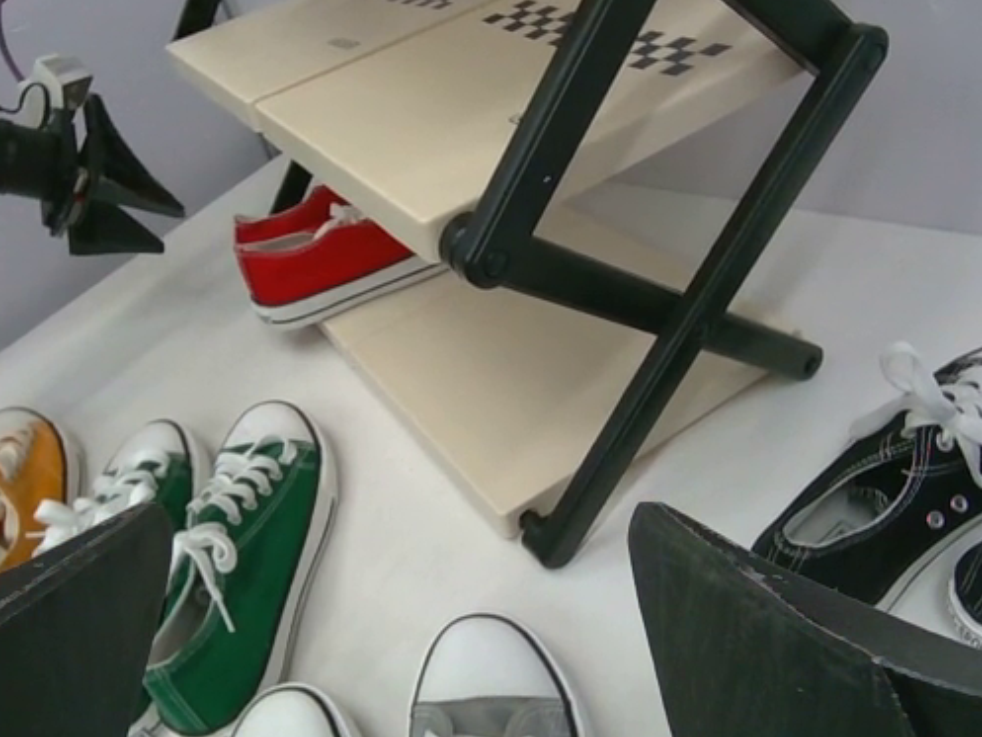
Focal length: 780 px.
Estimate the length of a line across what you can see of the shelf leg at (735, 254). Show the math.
Physical span ~ 31.5 cm
Edge pixels: (535, 554), (884, 32)
Apparent span = sqrt((884 - 535)**2 + (554 - 32)**2) = 628 px
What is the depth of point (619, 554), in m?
0.455
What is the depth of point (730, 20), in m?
0.400
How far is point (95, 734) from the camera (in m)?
0.114
